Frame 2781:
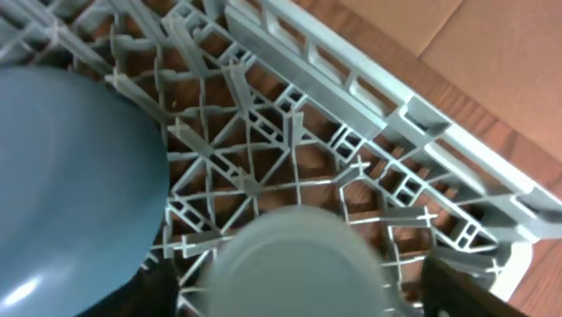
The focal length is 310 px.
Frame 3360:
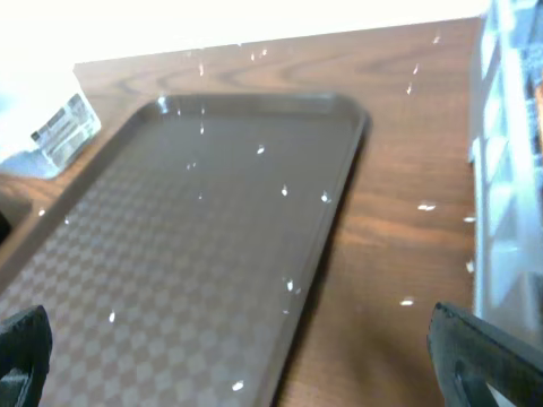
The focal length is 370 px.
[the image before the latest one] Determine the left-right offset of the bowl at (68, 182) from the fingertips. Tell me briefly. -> That's 4.9 inches to the left.
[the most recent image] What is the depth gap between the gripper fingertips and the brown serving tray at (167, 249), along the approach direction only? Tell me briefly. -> 8.2 inches ahead.
